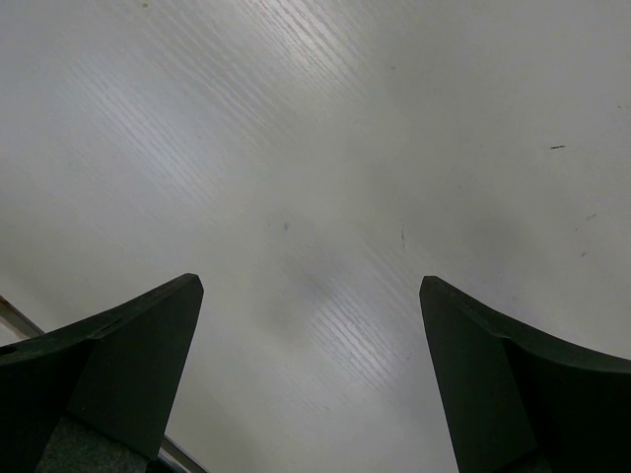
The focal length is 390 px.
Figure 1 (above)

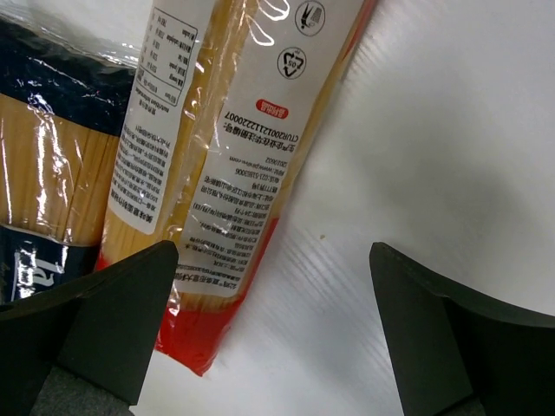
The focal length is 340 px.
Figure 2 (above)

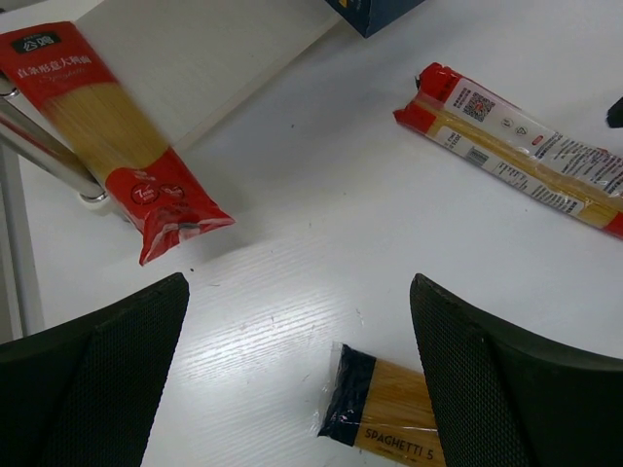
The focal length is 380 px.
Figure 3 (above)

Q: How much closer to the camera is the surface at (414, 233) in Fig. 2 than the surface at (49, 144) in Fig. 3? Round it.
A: 0.12m
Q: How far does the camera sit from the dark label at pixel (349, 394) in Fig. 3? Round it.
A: 0.34m
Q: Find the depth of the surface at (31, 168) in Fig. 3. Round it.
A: 0.43m
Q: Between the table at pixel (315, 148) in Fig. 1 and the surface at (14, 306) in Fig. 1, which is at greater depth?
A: the surface at (14, 306) in Fig. 1
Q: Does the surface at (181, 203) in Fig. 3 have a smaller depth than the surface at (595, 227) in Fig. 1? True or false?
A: false
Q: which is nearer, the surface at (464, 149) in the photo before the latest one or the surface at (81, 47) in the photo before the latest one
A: the surface at (464, 149) in the photo before the latest one
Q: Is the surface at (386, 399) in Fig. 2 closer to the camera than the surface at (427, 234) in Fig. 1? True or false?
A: true
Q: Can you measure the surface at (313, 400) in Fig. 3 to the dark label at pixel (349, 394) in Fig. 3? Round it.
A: 0.03m
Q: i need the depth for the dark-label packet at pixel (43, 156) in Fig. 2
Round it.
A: 0.16m
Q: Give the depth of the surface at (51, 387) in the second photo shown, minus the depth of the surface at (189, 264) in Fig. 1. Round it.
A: -0.18m
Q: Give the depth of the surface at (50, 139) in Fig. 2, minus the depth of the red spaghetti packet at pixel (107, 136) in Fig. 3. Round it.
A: -0.16m
